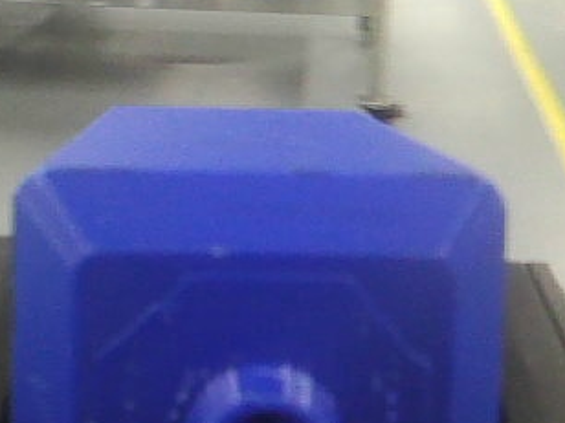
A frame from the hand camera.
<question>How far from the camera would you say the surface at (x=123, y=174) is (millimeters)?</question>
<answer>About 85 millimeters.</answer>
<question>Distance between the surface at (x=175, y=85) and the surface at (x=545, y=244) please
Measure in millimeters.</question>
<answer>About 1181 millimeters.</answer>
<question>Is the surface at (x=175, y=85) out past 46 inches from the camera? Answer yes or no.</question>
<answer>Yes.</answer>
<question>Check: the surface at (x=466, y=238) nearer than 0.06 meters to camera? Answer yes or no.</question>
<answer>No.</answer>
